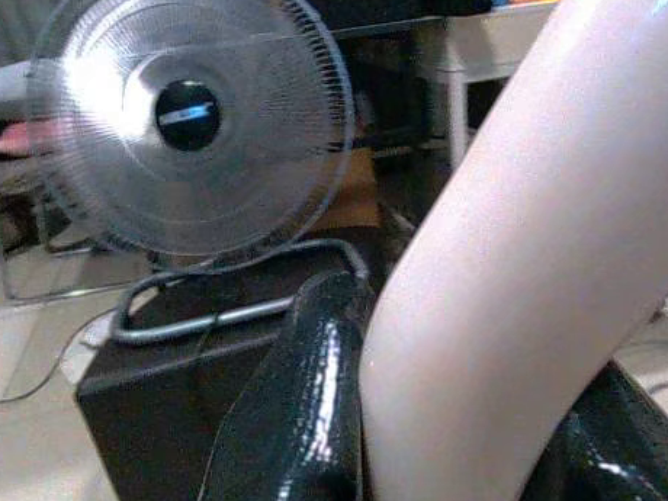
Tell me how far into the scene the spot at pixel <137, 494> sits, measured from the camera.
Depth: 84.3 centimetres.
At which pixel can you see the pedestal fan, and how far away, in cm?
<188, 105>, 76.8 centimetres
Distance between the spot at pixel <103, 71> and the spot at pixel <357, 247> please
About 46.7 centimetres apart.
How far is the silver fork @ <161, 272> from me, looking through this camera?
I can't answer that: there isn't a silver fork in the photo.
